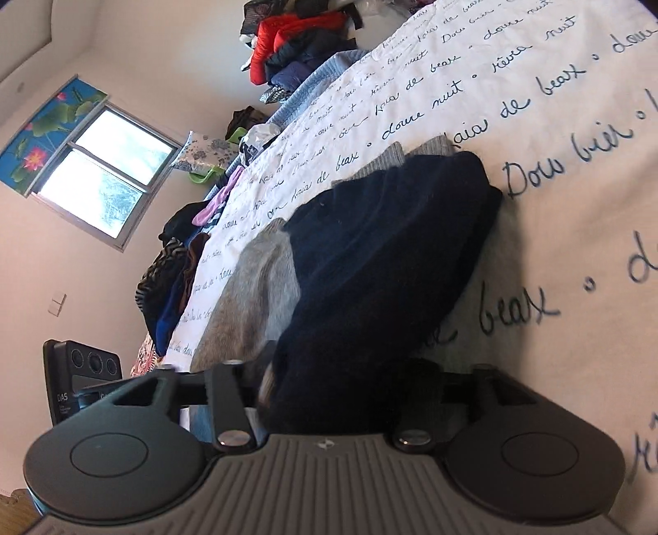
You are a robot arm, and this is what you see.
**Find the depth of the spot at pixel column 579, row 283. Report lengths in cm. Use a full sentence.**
From the lens, the spot at pixel column 579, row 283 is about 8 centimetres away.

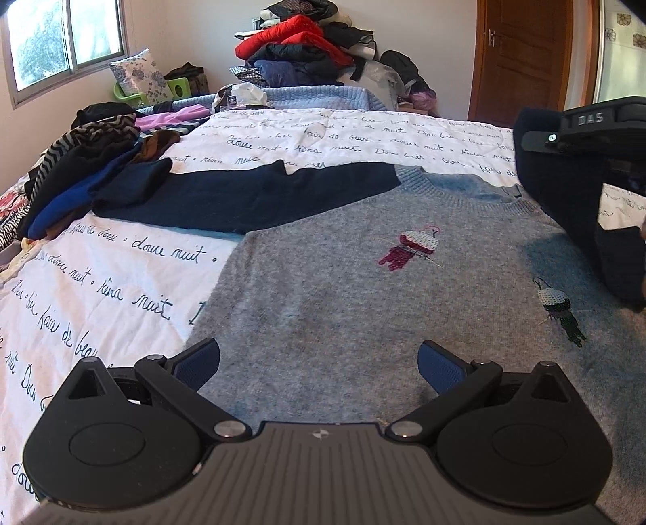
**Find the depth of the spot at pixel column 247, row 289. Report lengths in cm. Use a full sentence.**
From the lens, the spot at pixel column 247, row 289 is about 23 centimetres away.

